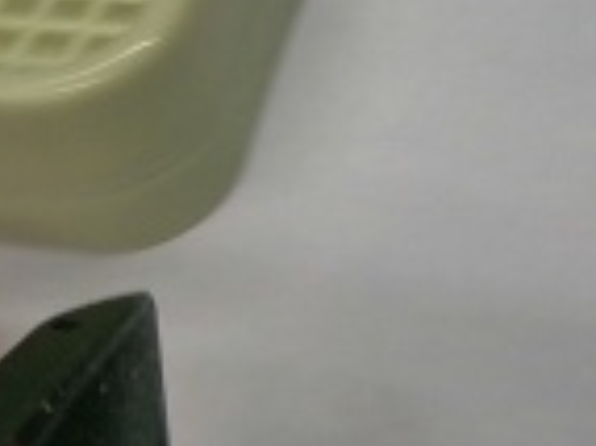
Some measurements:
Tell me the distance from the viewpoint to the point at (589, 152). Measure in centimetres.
about 15.0 centimetres
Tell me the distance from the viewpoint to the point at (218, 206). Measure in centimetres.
about 15.7 centimetres
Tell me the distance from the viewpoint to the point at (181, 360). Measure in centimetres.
about 14.0 centimetres
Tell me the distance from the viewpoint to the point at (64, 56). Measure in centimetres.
about 16.2 centimetres
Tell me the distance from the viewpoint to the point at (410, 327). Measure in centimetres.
about 13.6 centimetres
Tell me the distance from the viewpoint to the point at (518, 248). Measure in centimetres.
about 14.1 centimetres
